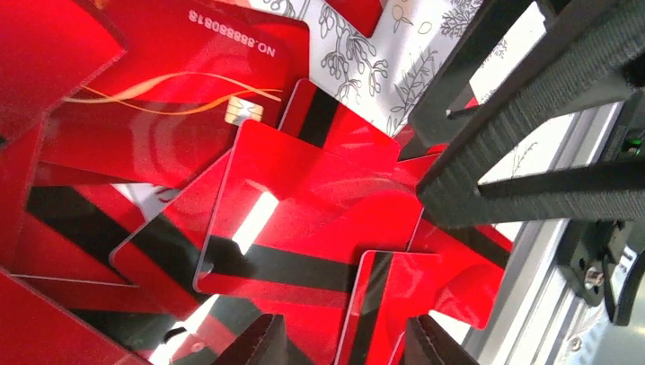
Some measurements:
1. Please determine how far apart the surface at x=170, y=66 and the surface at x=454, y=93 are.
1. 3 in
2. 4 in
2
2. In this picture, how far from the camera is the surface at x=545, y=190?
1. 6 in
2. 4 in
2
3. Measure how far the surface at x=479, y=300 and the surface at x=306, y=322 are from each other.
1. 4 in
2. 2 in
1
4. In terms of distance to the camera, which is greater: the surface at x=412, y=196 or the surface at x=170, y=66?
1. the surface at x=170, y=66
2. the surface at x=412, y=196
2
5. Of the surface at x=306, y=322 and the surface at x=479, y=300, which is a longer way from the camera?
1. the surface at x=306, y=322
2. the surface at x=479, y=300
2
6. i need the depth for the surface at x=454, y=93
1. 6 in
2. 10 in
1
